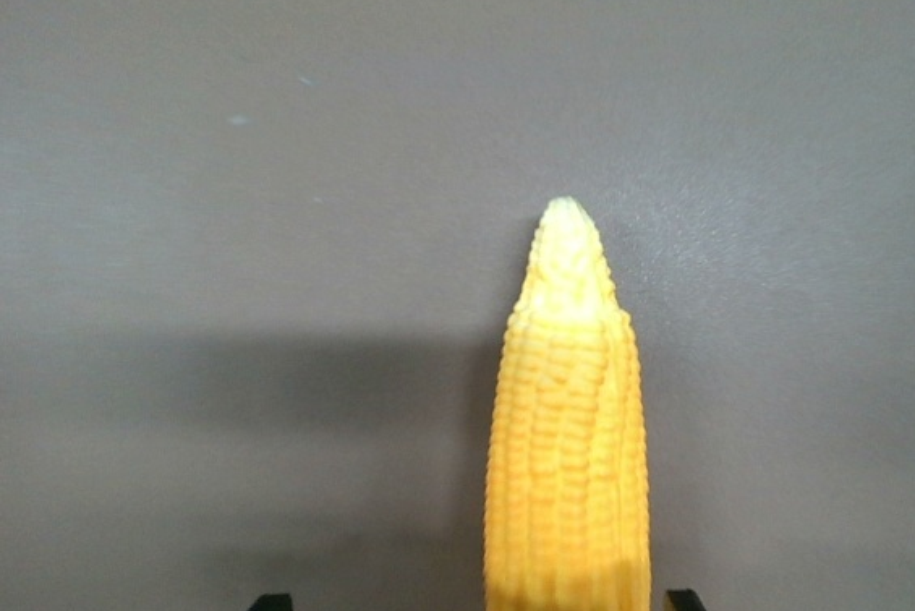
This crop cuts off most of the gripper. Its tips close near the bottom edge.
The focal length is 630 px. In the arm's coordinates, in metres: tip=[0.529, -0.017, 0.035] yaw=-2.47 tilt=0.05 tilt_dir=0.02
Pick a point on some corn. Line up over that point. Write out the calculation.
Corn: at (567, 477)
Spot straight below the gripper: (480, 601)
Offset right in the picture ≈ 0.023 m
Offset up in the picture ≈ 0.037 m
Picture right, in the arm's axes = (cos(yaw), sin(yaw)) = (cos(-2.47), sin(-2.47)) = (-0.783, -0.622)
Picture up, in the arm's axes = (-sin(yaw), cos(yaw)) = (0.622, -0.783)
Move = offset right × picture right + offset up × picture up = 0.023 × (-0.783, -0.622) + 0.037 × (0.622, -0.783) = (0.005, -0.043) m
Target = tip + move = (0.529, -0.017) + (0.005, -0.043) = (0.534, -0.060) m
Length of the move = √(0.005² + (-0.043)²) = 0.043 m
Lined up before the move (within 0.02 m)? 0.043 ≥ 0.02, so no
